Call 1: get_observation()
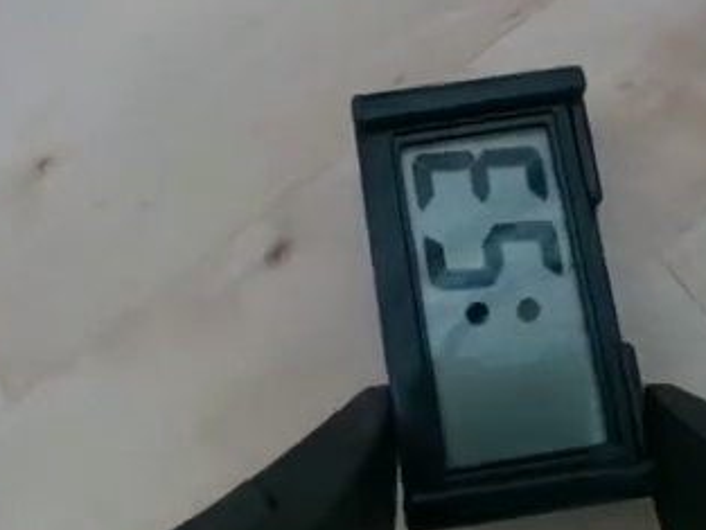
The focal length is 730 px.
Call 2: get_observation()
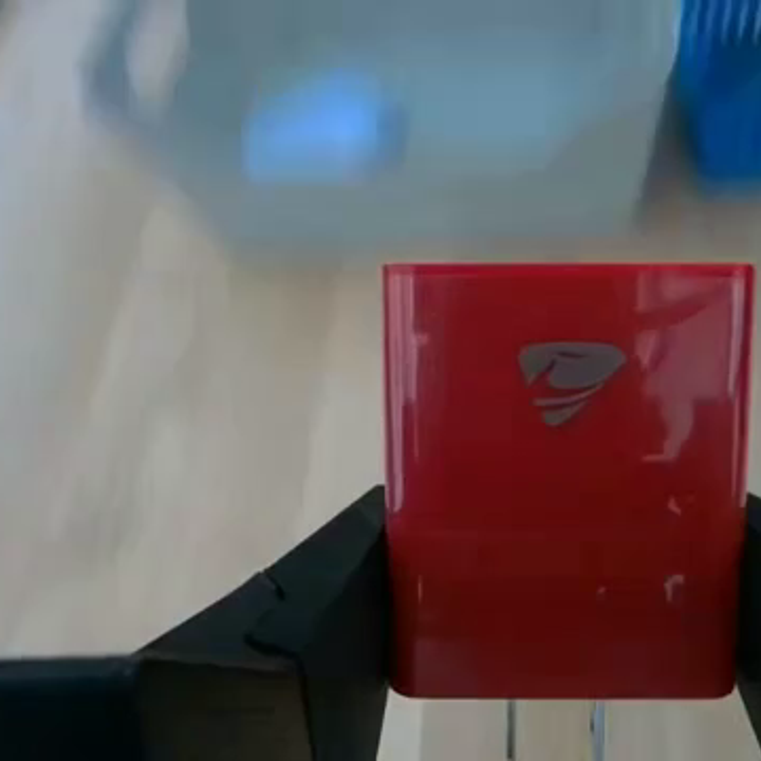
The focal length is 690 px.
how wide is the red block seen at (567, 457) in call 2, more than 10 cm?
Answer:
No
